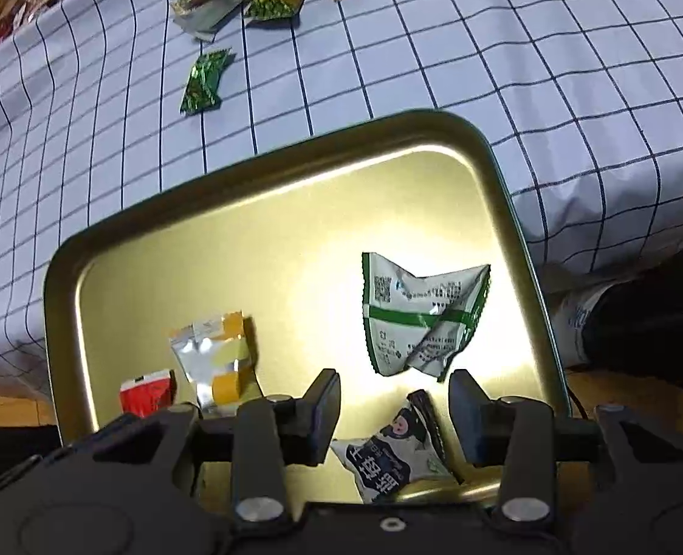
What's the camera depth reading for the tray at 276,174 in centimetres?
about 27.1 cm

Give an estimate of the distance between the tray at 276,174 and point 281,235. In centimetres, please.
about 3.8 cm

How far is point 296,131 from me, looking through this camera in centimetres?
about 29.3 cm

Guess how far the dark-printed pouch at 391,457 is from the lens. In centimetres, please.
about 20.4 cm

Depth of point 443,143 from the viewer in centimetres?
about 25.1 cm

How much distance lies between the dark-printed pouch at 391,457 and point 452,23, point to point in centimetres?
about 28.0 cm

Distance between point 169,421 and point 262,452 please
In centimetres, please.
about 2.3 cm

